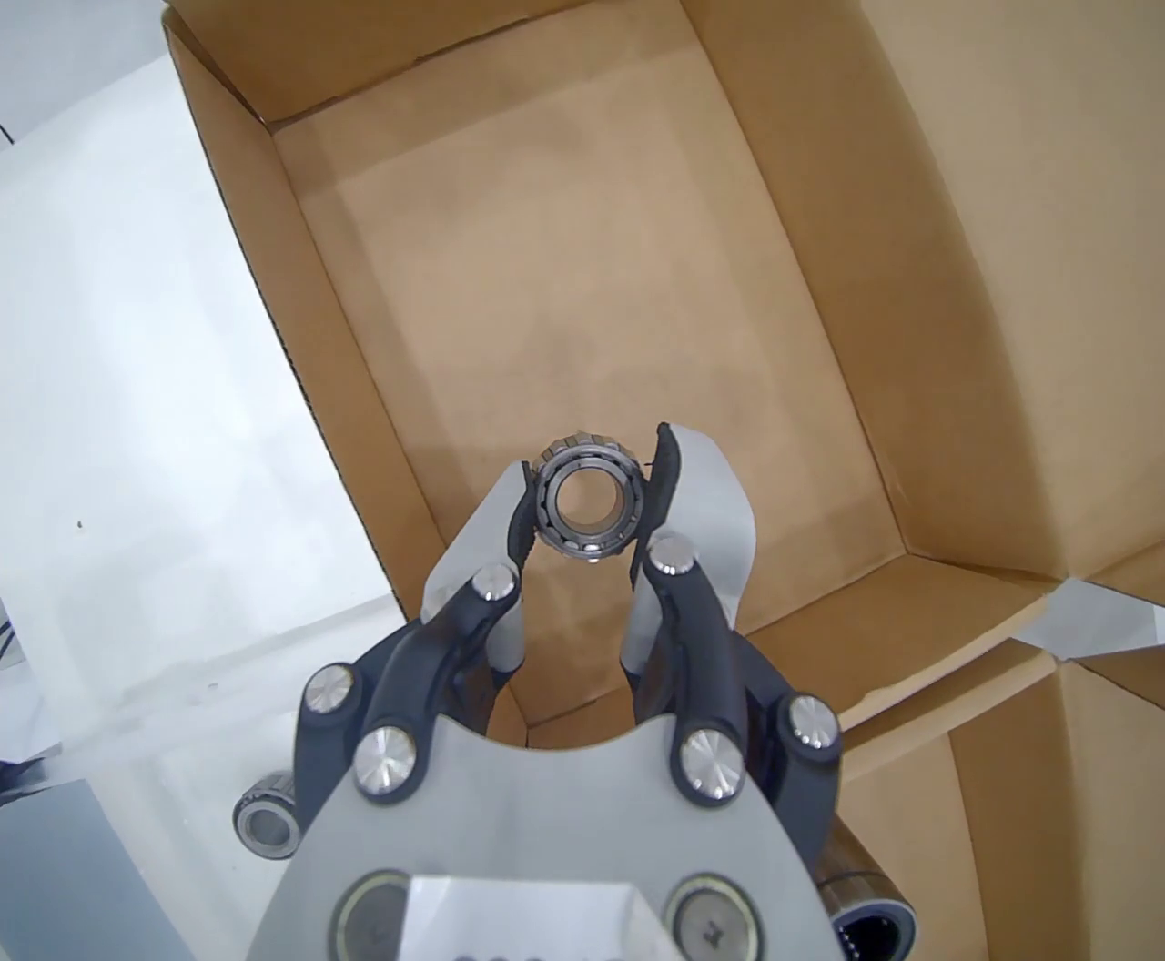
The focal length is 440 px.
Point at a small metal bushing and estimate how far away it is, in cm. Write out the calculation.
Position in the image: (580, 451)
Edge pixels: (583, 433), (595, 560)
Apparent size = √((595 − 583)² + (560 − 433)²) = 128 px
True size ≈ 3.6 cm
Depth = focal length × true size ÷ apparent size = 440 × 3.6 ÷ 128 = 12.4 cm
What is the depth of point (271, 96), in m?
0.17
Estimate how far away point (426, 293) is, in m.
0.19
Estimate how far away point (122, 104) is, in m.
0.19
